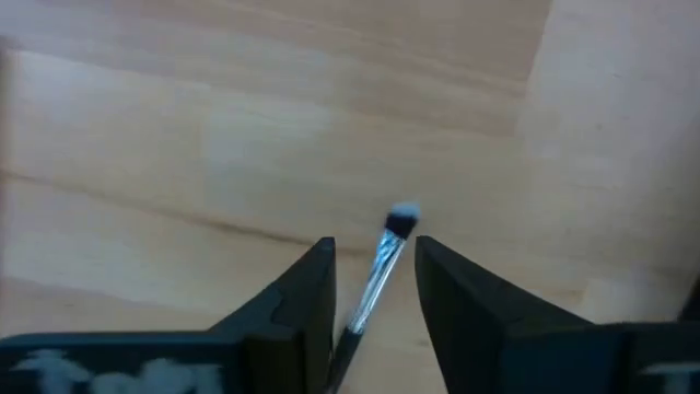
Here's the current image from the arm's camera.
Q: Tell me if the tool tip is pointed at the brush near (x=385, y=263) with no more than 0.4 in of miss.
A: No
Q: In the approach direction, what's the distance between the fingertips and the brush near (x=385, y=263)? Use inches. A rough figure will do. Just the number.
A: 1
